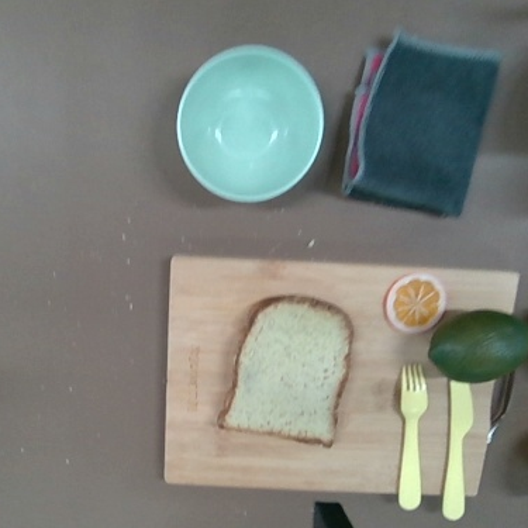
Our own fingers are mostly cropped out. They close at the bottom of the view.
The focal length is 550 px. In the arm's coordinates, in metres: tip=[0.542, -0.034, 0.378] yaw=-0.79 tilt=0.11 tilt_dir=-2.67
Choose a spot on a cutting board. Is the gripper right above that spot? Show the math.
Cutting board: pixel (213, 293)
Going straight down, the gripper lands at: (190, 296)
Offset right in the image ≈ 0.022 m
Offset up in the image ≈ 0.002 m
Image right, in the arm's axes = (cos(yaw), sin(yaw)) = (cos(-0.79), sin(-0.79)) = (0.704, -0.710)
Image up, in the arm's axes = (-sin(yaw), cos(yaw)) = (0.710, 0.704)
Move = offset right * image right + offset up * image up = 0.022 * (0.704, -0.710) + 0.002 * (0.710, 0.704) = (0.017, -0.014) m
Goal = tip + move = (0.542, -0.034) + (0.017, -0.014) = (0.559, -0.048) m
Length of the move = sqrt(0.017^2 + (-0.014)^2) = 0.022 m
Lined up (within 0.02 m)? 0.022 >= 0.02, so no
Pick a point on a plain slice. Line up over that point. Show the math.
Plain slice: pixel (292, 366)
Going straight down, the gripper lands at: (190, 296)
Offset right in the image ≈ 0.096 m
Offset up in the image ≈ -0.067 m
Image right, in the arm's axes = (cos(yaw), sin(yaw)) = (cos(-0.79), sin(-0.79)) = (0.704, -0.710)
Image up, in the arm's axes = (-sin(yaw), cos(yaw)) = (0.710, 0.704)
Move = offset right * image right + offset up * image up = 0.096 * (0.704, -0.710) + (-0.067) * (0.710, 0.704) = (0.020, -0.115) m
Goal = tip + move = (0.542, -0.034) + (0.020, -0.115) = (0.562, -0.149) m
Length of the move = sqrt(0.020^2 + (-0.115)^2) = 0.117 m
Lined up before the move (within 0.02 m)? 0.117 >= 0.02, so no
